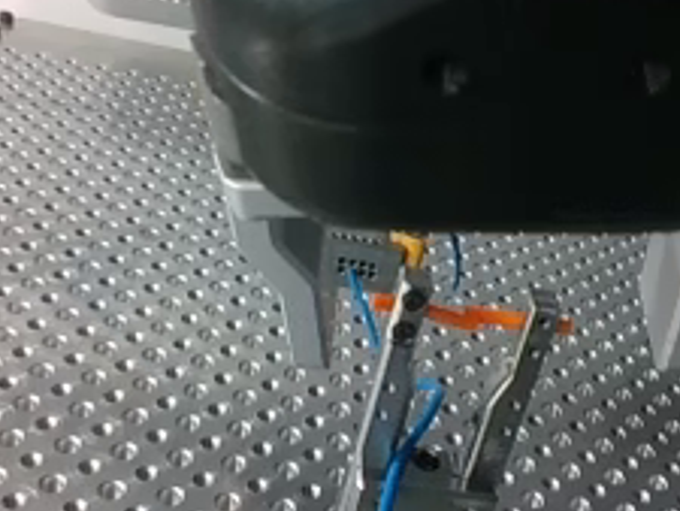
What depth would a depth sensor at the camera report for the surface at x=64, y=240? 467 mm.
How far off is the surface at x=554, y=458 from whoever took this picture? 385 mm.
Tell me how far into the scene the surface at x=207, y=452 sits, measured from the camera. 356 mm.
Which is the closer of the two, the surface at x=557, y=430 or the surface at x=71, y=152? The surface at x=557, y=430.
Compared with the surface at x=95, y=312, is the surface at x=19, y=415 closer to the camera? Yes.
